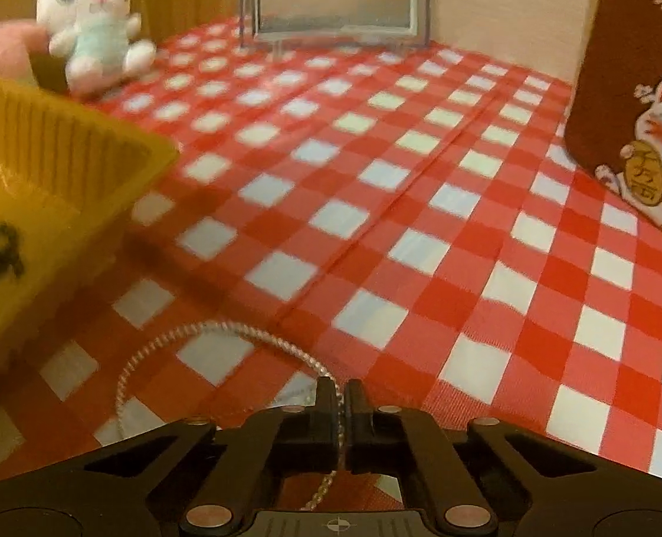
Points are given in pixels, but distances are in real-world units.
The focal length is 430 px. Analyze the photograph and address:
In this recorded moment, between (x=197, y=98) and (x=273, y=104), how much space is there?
0.268ft

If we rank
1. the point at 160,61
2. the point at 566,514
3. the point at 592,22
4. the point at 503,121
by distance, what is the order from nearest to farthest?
1. the point at 566,514
2. the point at 592,22
3. the point at 503,121
4. the point at 160,61

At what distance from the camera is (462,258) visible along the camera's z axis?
0.23 metres

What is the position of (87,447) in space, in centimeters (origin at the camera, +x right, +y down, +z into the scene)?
(-10.5, 7.6, 15.7)

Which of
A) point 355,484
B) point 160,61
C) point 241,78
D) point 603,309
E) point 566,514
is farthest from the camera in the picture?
point 160,61

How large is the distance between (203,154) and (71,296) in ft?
0.49

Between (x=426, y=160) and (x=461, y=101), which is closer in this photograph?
(x=426, y=160)

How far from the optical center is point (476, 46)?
48.1 cm

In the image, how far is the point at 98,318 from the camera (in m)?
0.21

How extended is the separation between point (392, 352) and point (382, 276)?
46 millimetres

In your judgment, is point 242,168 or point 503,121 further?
point 503,121

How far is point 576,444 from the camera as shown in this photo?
15.3cm

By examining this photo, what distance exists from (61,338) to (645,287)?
0.33 m

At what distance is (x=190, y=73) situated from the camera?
0.44 metres

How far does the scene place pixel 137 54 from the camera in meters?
0.41

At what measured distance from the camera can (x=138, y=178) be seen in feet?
0.67

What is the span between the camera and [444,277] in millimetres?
221

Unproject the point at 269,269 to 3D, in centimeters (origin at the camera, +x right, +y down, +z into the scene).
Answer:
(-3.2, 0.1, 22.8)

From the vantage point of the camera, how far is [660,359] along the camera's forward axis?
6.94 inches

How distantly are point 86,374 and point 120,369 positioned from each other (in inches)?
0.74

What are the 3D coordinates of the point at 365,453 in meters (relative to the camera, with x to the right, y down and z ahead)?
(0.007, 0.039, 0.088)

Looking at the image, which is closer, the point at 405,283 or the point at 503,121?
the point at 405,283

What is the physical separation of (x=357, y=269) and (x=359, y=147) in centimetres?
12.4
